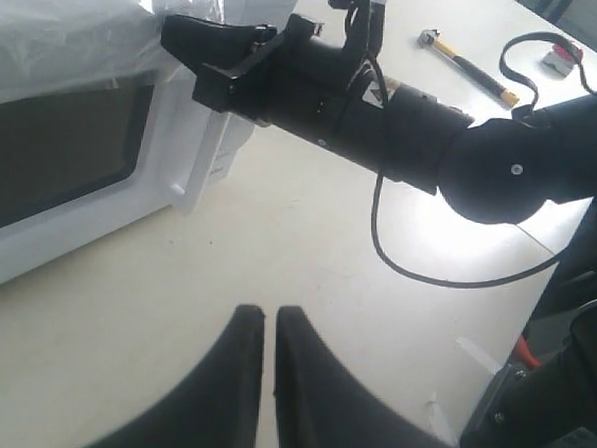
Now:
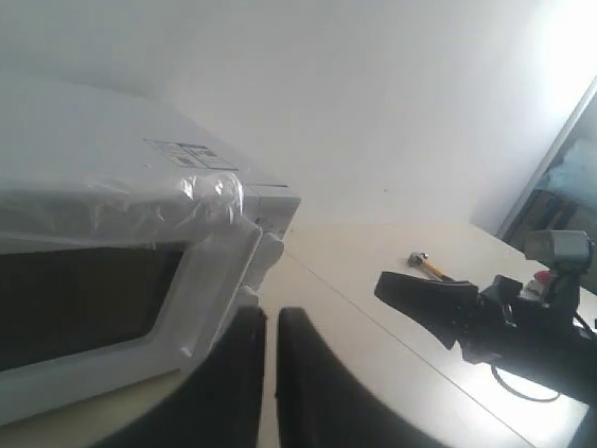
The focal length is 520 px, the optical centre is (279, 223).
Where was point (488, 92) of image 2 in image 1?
out of view
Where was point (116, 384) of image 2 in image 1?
[105, 230]
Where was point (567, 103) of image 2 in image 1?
out of view
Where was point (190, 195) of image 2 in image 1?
[149, 9]
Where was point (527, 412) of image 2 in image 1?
hidden
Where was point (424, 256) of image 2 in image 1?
[436, 33]
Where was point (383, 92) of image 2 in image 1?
out of view
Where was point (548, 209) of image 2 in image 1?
out of view
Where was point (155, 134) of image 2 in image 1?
out of view
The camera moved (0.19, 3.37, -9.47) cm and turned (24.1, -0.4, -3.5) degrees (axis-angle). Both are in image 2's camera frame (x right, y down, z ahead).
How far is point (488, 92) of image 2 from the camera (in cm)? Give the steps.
Same point in image 1: out of view, so can't triangulate
Depth by eye ~ 154.2 cm
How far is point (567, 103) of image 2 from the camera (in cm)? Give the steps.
Same point in image 1: out of view, so can't triangulate
Depth by eye ~ 206.0 cm
